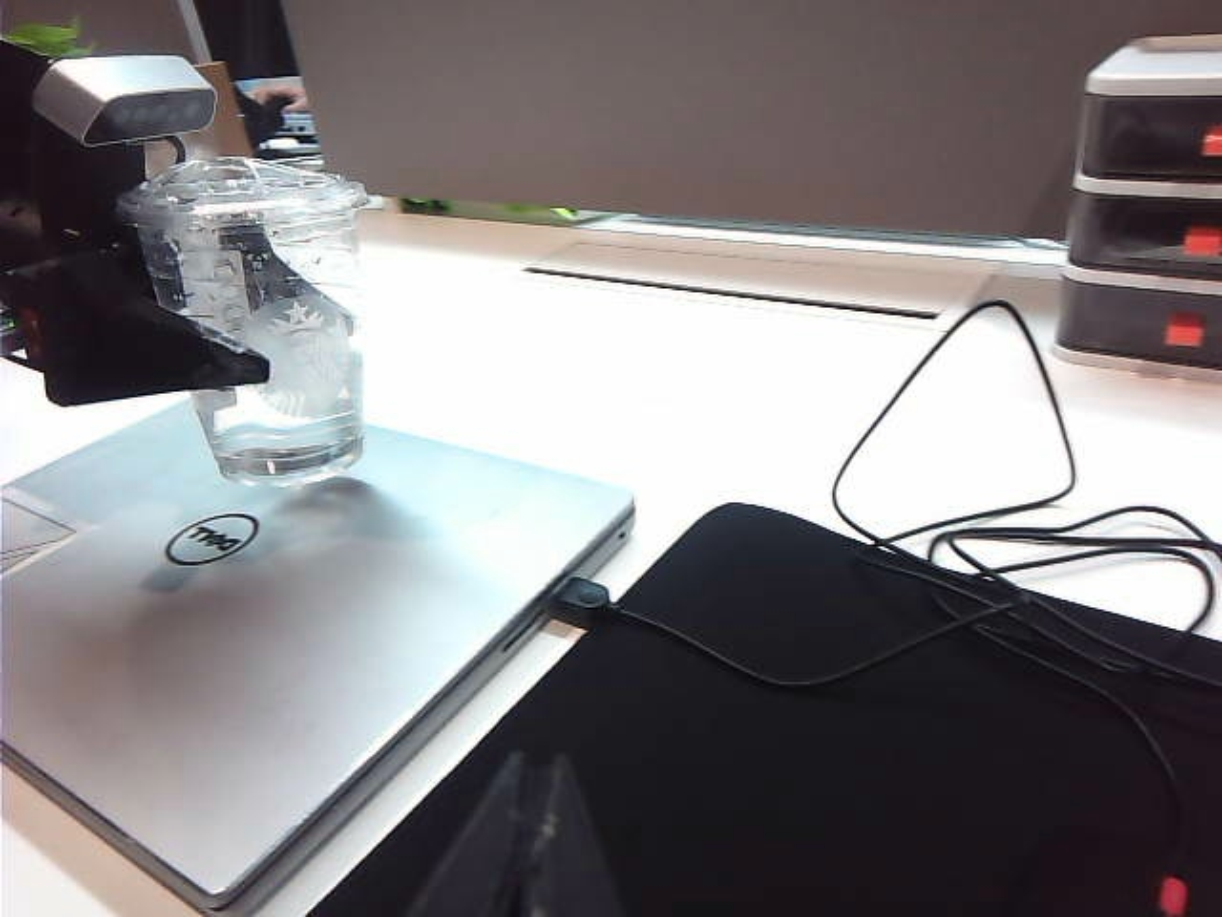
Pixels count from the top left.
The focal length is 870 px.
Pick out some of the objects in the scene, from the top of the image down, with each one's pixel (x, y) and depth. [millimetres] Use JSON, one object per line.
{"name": "black cable", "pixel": [972, 593], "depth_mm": 337}
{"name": "silver laptop", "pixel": [209, 673], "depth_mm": 318}
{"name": "black desk mat", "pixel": [959, 774], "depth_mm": 266}

